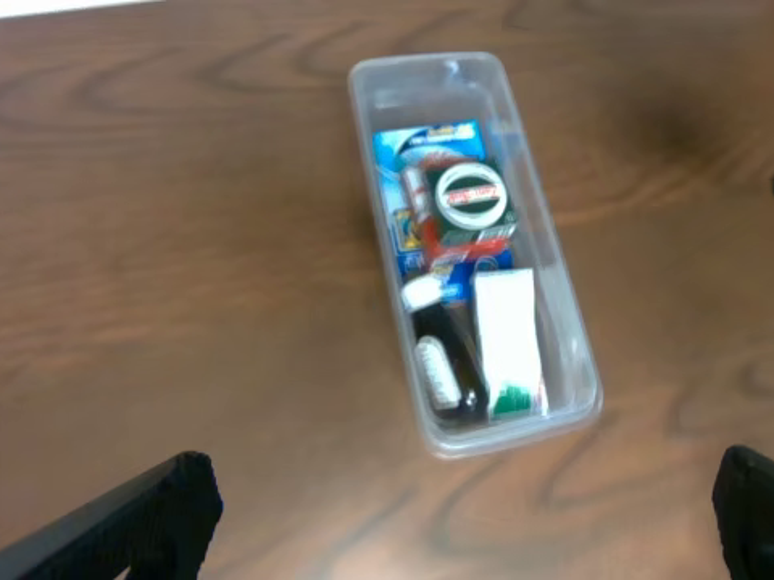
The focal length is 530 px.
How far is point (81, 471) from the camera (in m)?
0.395
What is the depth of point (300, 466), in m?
0.420
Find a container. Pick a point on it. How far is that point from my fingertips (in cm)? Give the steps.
Where the fingertips would meet: pixel (449, 476), depth ≈ 9.5 cm
Container: pixel (423, 89), depth ≈ 45.6 cm
Forward = object depth - fingertip depth = 45.6 - 9.5 = 36.1 cm
Right of the fingertips ≈ -2.6 cm
Down from the fingertips ≈ -21.0 cm
Distance = √(forward² + right² + down²) = √(36.1² + (-2.6)² + (-21.0)²) = 41.8 cm
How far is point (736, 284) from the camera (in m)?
0.535
